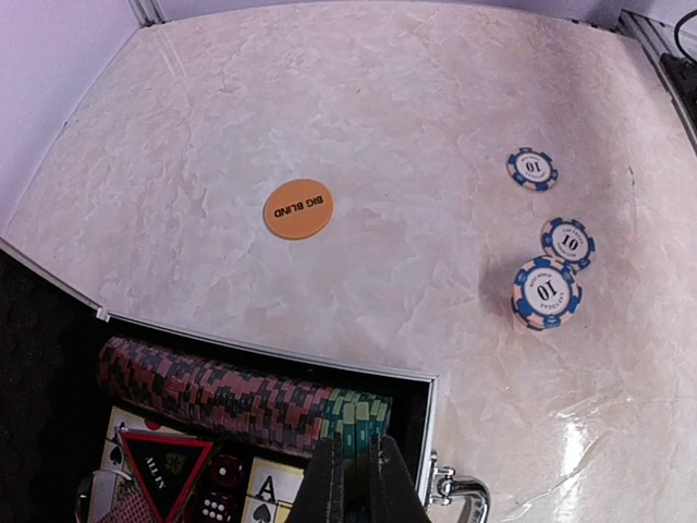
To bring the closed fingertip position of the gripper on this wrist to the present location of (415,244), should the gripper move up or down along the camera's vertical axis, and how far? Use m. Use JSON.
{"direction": "up", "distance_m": 0.062}

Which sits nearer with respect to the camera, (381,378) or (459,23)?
(381,378)

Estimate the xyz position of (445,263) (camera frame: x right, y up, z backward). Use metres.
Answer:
(0.061, -0.001, -0.238)

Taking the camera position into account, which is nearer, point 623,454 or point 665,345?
point 623,454

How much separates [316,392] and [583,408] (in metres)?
0.16

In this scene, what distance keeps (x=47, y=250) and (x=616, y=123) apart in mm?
541

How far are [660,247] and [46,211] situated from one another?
1.813ft

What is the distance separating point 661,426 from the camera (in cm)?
17.2

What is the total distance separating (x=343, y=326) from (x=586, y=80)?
33.3 cm

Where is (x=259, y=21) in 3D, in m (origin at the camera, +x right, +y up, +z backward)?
(-0.111, 0.295, -0.400)

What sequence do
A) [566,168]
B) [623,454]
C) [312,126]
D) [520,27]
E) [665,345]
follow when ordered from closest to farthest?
[623,454]
[665,345]
[566,168]
[312,126]
[520,27]

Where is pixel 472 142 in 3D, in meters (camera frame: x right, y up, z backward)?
(0.095, 0.093, -0.279)

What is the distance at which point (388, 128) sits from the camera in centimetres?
29.3

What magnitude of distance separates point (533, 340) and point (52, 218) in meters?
0.42

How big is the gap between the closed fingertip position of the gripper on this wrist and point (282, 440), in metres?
0.08

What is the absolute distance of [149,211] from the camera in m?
0.28

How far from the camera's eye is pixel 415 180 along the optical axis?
0.27 m

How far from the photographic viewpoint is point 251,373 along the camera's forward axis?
0.607 feet

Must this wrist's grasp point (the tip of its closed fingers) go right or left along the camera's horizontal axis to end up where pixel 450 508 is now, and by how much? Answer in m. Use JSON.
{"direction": "right", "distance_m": 0.053}

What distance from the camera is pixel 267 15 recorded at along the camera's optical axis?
1.323 feet

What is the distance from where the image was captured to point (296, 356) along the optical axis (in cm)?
18.9

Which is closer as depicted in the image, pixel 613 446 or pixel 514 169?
pixel 613 446

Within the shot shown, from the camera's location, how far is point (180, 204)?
11.15 inches

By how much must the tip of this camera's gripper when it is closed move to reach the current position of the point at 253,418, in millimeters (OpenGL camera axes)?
(-47, -23, -73)

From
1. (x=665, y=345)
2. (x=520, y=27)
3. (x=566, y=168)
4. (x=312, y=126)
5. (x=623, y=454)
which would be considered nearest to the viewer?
(x=623, y=454)

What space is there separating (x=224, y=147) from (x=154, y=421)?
8.69 inches

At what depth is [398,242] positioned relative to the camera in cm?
24.8
